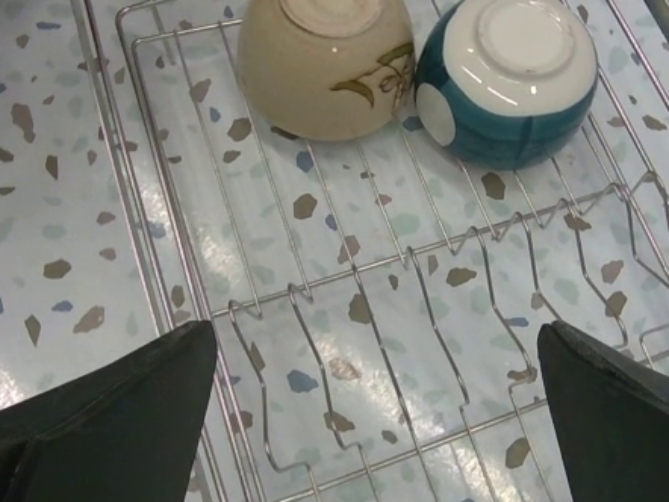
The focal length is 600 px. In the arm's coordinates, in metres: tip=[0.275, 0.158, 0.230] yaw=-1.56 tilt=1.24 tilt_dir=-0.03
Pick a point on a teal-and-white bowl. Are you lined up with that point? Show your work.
Teal-and-white bowl: at (507, 73)
Where the gripper would land, going straight down: (341, 423)
Error right in the image ~ 0.085 m
Error up in the image ~ 0.181 m
Image right, in the arm's axes = (cos(yaw), sin(yaw)) = (cos(-1.56), sin(-1.56)) = (0.011, -1.000)
Image up, in the arm's axes = (-sin(yaw), cos(yaw)) = (1.000, 0.011)
Move = error right * image right + error up * image up = 0.085 * (0.011, -1.000) + 0.181 * (1.000, 0.011) = (0.182, -0.083) m
New position = tip + move = (0.275, 0.158) + (0.182, -0.083) = (0.457, 0.075) m
Distance to move = sqrt(0.182**2 + (-0.083)**2) = 0.200 m
Lined up (within 0.02 m)? 0.200 >= 0.02, so no
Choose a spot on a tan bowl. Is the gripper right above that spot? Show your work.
Tan bowl: at (326, 43)
Where the gripper would land, going straight down: (341, 423)
Error right in the image ~ -0.016 m
Error up in the image ~ 0.193 m
Image right, in the arm's axes = (cos(yaw), sin(yaw)) = (cos(-1.56), sin(-1.56)) = (0.011, -1.000)
Image up, in the arm's axes = (-sin(yaw), cos(yaw)) = (1.000, 0.011)
Move = error right * image right + error up * image up = -0.016 * (0.011, -1.000) + 0.193 * (1.000, 0.011) = (0.193, 0.018) m
New position = tip + move = (0.275, 0.158) + (0.193, 0.018) = (0.468, 0.176) m
Distance to move = sqrt(0.193**2 + 0.018**2) = 0.194 m
Lined up (within 0.02 m)? 0.194 >= 0.02, so no
